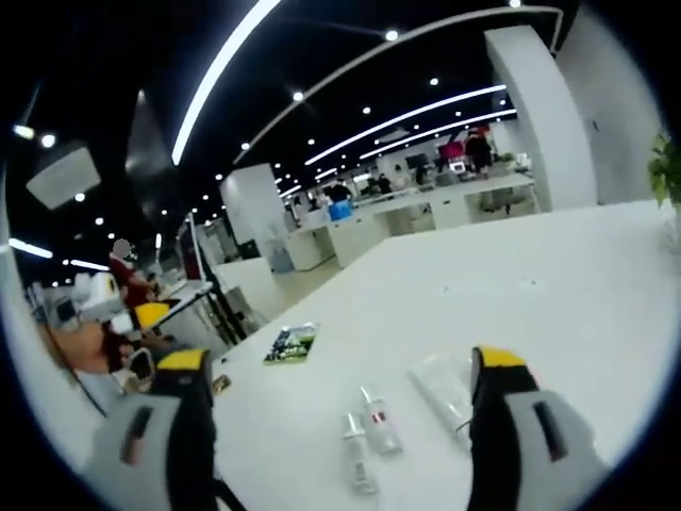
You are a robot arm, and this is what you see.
Input: Less than 100 cm between the lens and the spot at (265, 85)? (Y/N)
Output: N
Input: depth of the spot at (264, 72)
Output: Around 192.9 cm.
Input: Which is closer to the camera if you compare the spot at (486, 180) and the spot at (360, 396)?
Output: The spot at (360, 396) is nearer the lens.
Input: Depth-wise, which is further back, the spot at (321, 346) or the spot at (202, 375)?
Output: That would be the spot at (321, 346).
Input: What is the depth value of the spot at (403, 310)?
Output: Around 49.1 cm.
Input: What is the true 3D distance from the spot at (486, 180) to the spot at (264, 72)?
Output: 320.5 cm or so.
